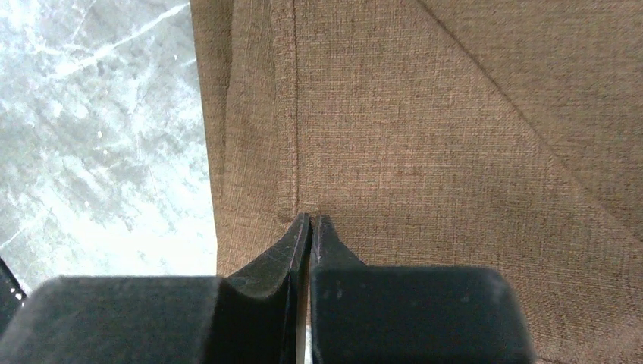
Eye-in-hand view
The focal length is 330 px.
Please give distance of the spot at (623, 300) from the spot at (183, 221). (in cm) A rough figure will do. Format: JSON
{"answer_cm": 22}
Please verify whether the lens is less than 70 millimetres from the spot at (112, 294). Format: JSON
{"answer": true}
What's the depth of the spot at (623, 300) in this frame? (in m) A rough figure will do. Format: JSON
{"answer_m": 0.14}
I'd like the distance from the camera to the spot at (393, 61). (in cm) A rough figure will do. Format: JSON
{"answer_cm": 15}
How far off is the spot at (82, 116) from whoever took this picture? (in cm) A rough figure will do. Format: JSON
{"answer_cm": 20}
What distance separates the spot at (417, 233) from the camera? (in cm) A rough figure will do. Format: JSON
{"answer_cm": 15}
